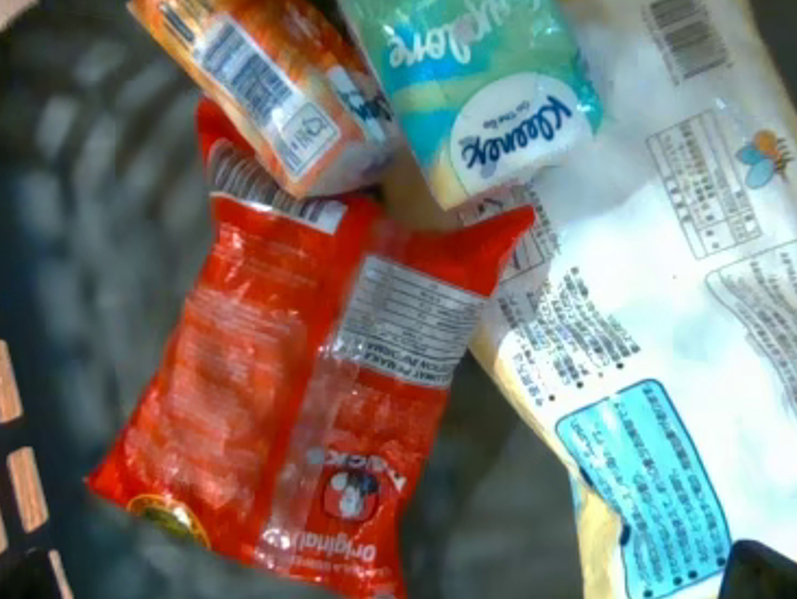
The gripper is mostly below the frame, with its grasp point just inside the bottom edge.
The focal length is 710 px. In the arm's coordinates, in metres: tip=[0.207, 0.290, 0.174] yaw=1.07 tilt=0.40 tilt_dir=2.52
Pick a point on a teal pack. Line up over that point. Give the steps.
Teal pack: pixel (449, 7)
Going straight down, the gripper lands at: (374, 425)
Gap right in the picture ≈ 0.018 m
Gap up in the picture ≈ 0.113 m
Picture right, in the arm's axes = (cos(yaw), sin(yaw)) = (cos(1.07), sin(1.07)) = (0.480, 0.877)
Picture up, in the arm's axes = (-sin(yaw), cos(yaw)) = (-0.877, 0.480)
Move = gap right × picture right + gap up × picture up = 0.018 × (0.480, 0.877) + 0.113 × (-0.877, 0.480) = (-0.090, 0.070) m
New position = tip + move = (0.207, 0.290) + (-0.090, 0.070) = (0.117, 0.360) m
Distance to move = √((-0.090)² + 0.070²) = 0.114 m
Lined up before moving (within 0.02 m)? 0.114 ≥ 0.02, so no
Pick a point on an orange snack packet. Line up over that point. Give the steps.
Orange snack packet: pixel (266, 456)
Going straight down, the gripper lands at: (374, 425)
Gap right in the picture ≈ -0.031 m
Gap up in the picture ≈ -0.008 m
Picture right, in the arm's axes = (cos(yaw), sin(yaw)) = (cos(1.07), sin(1.07)) = (0.480, 0.877)
Picture up, in the arm's axes = (-sin(yaw), cos(yaw)) = (-0.877, 0.480)
Move = gap right × picture right + gap up × picture up = -0.031 × (0.480, 0.877) + (-0.008) × (-0.877, 0.480) = (-0.008, -0.031) m
New position = tip + move = (0.207, 0.290) + (-0.008, -0.031) = (0.199, 0.259) m
Distance to move = √((-0.008)² + (-0.031)²) = 0.032 m
Lined up before moving (within 0.02 m)? 0.032 ≥ 0.02, so no
